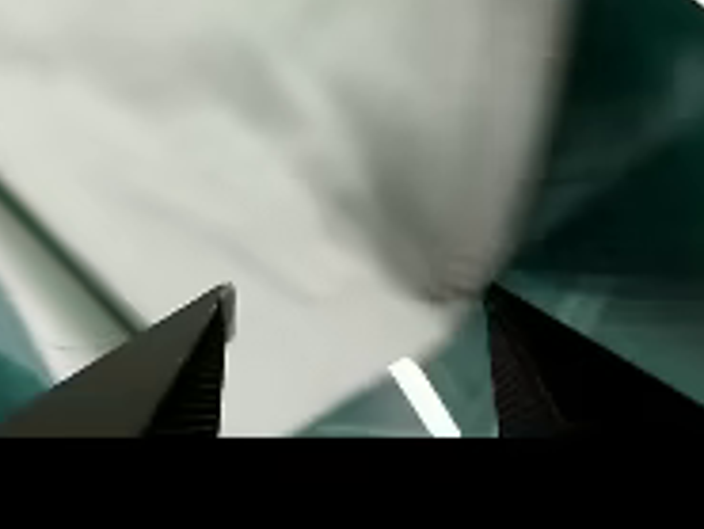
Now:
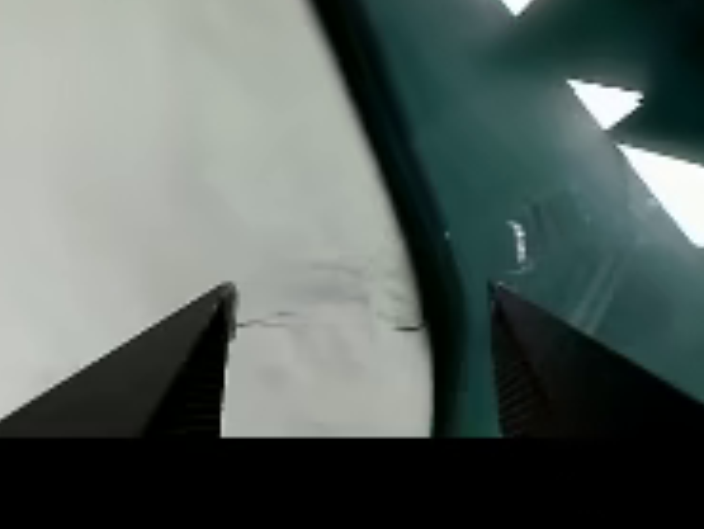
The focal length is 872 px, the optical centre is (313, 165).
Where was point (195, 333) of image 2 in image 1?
on the gripper
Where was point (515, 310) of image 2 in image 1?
on the gripper
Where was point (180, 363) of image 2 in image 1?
on the gripper
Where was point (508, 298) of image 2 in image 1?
on the gripper
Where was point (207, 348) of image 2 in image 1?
on the gripper
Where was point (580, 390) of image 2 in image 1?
on the gripper
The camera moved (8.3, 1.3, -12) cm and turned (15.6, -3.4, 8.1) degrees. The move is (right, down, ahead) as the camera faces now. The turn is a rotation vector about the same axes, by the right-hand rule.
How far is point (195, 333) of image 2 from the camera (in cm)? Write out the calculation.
Match in image 1: it moves with the camera, so can't triangulate
Depth ≈ 16.7 cm
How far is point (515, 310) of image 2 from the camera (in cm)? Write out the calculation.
Match in image 1: it moves with the camera, so can't triangulate
Depth ≈ 17.7 cm
